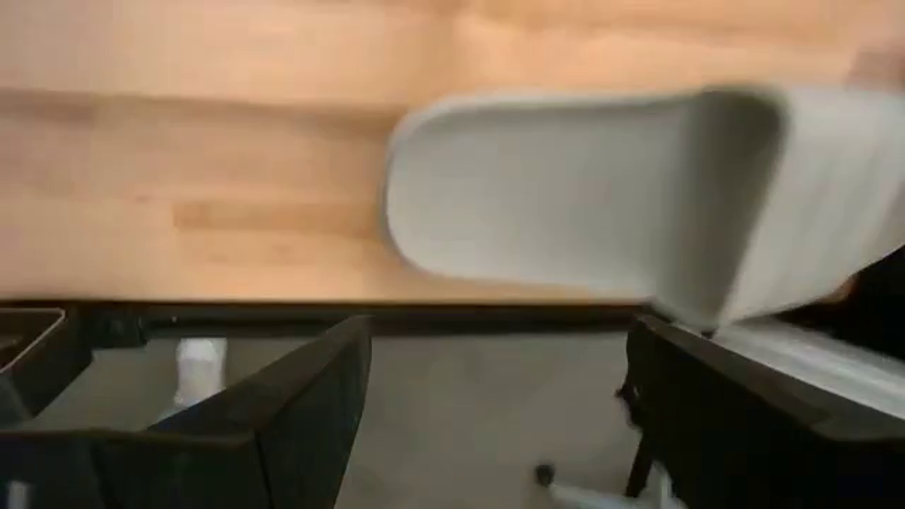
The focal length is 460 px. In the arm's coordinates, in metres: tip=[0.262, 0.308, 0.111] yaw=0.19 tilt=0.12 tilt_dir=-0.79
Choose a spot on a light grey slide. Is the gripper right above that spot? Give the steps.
Light grey slide: at (567, 191)
Spot straight below the gripper: (463, 182)
Offset right in the image ≈ 0.052 m
Offset up in the image ≈ -0.005 m
Image right, in the arm's axes = (cos(yaw), sin(yaw)) = (cos(0.19), sin(0.19)) = (0.982, 0.189)
Image up, in the arm's axes = (-sin(yaw), cos(yaw)) = (-0.189, 0.982)
Move = offset right × image right + offset up × image up = 0.052 × (0.982, 0.189) + (-0.005) × (-0.189, 0.982) = (0.052, 0.005) m
New position = tip + move = (0.262, 0.308) + (0.052, 0.005) = (0.314, 0.313) m
Length of the move = √(0.052² + 0.005²) = 0.052 m
Lined up (within 0.02 m)? 0.052 ≥ 0.02, so no
